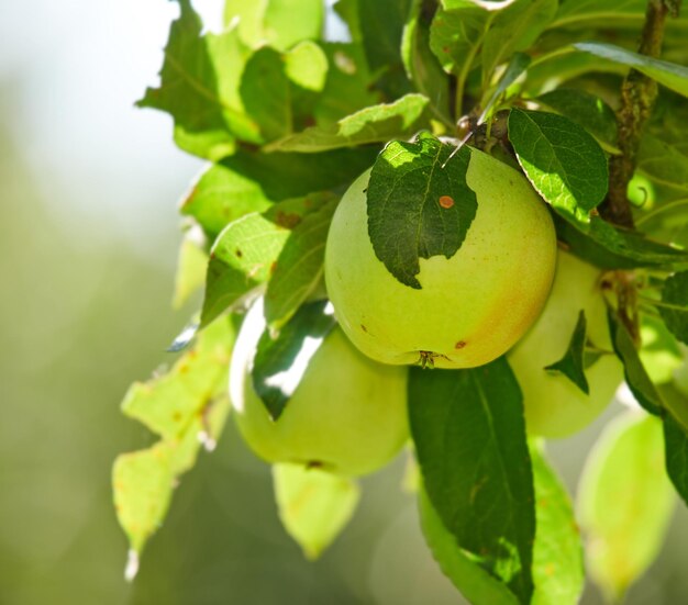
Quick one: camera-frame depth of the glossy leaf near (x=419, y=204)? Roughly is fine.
Seen from the camera, the glossy leaf near (x=419, y=204) lies at a depth of 16 in.
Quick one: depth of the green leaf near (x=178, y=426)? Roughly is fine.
Seen from the camera, the green leaf near (x=178, y=426) lies at a depth of 22 in.
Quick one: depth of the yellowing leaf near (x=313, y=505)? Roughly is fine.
Seen from the camera, the yellowing leaf near (x=313, y=505) lies at a depth of 25 in.
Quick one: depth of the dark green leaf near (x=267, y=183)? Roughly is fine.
Seen from the camera, the dark green leaf near (x=267, y=183) lies at a depth of 20 in.
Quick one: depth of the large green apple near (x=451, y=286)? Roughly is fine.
Seen from the camera, the large green apple near (x=451, y=286) lies at a depth of 16 in.
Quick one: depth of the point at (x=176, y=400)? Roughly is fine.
Seen from the camera, the point at (x=176, y=400) lies at a depth of 22 in.
